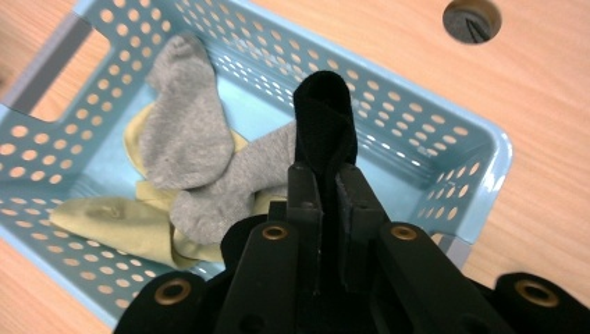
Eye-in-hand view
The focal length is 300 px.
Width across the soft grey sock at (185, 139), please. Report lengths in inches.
2.4 inches
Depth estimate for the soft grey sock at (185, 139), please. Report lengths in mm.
252 millimeters
